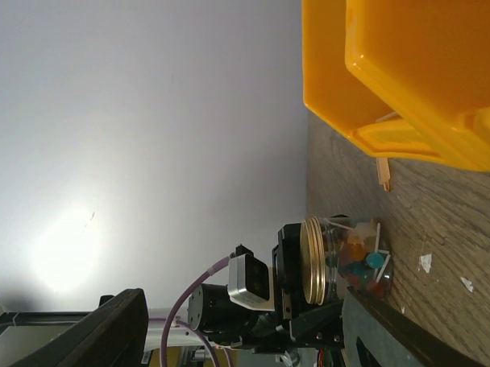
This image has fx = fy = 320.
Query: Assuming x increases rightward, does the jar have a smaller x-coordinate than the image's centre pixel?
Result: no
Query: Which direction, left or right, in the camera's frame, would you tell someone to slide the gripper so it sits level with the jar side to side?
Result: right
